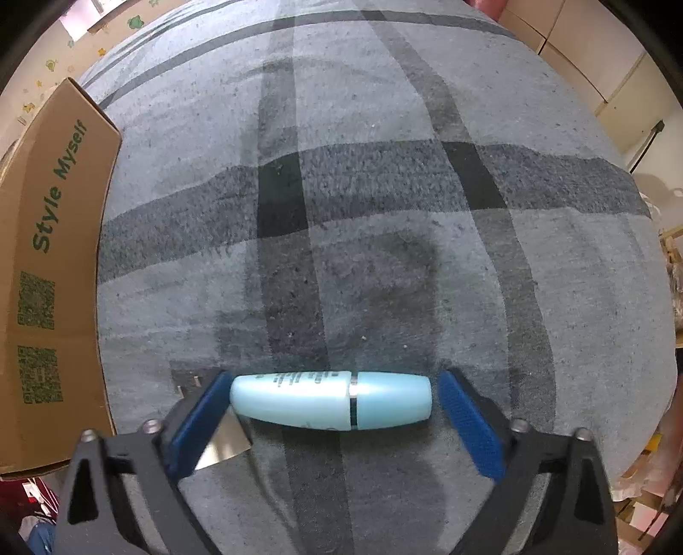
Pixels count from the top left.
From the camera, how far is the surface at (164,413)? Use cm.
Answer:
11.9 cm
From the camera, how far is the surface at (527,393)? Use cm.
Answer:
10.5 cm
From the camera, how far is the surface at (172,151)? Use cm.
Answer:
15.3 cm
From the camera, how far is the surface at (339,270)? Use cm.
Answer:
12.5 cm
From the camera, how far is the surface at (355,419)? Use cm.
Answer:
9.7 cm
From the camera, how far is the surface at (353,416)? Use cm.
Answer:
9.7 cm
